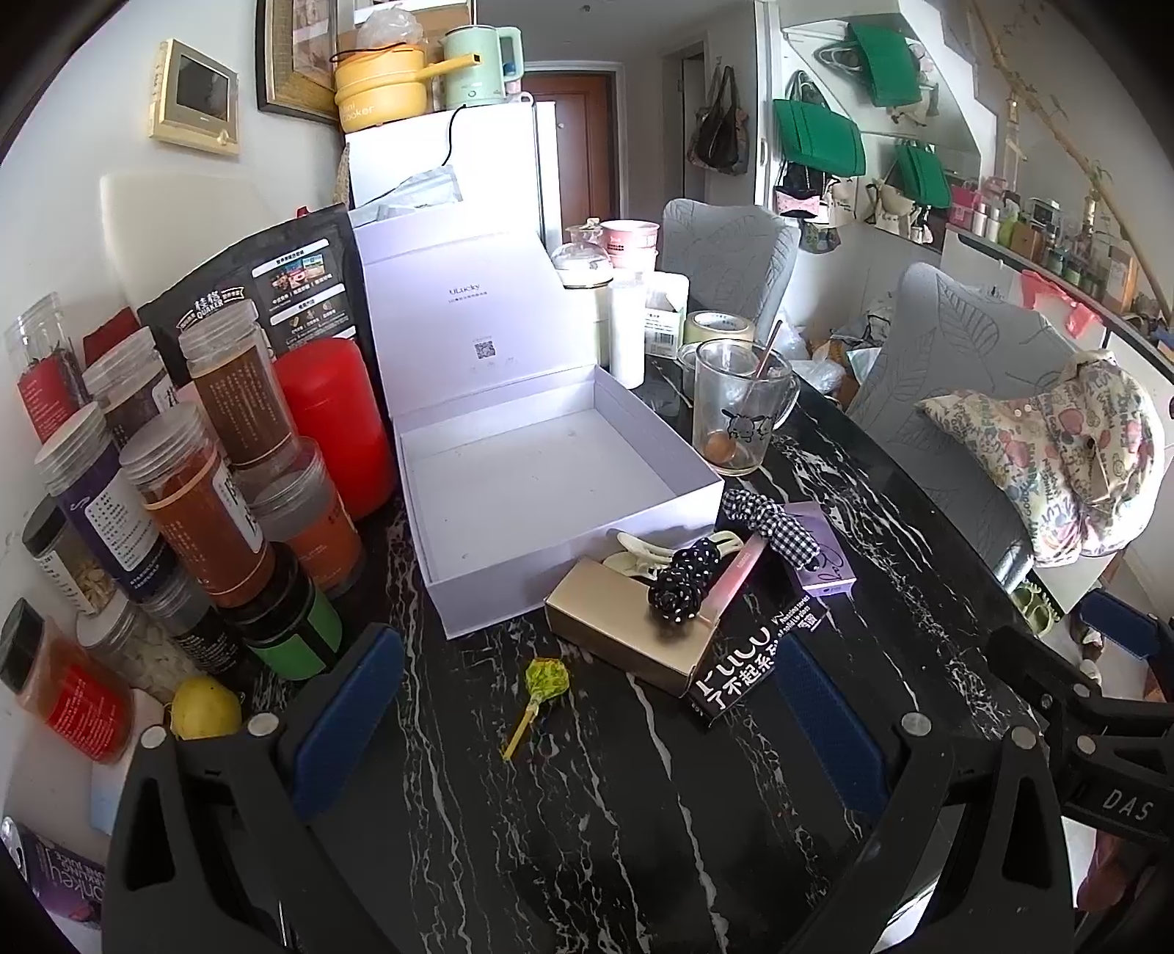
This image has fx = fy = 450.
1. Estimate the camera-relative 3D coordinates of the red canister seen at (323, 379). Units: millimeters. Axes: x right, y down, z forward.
(-204, -92, 301)
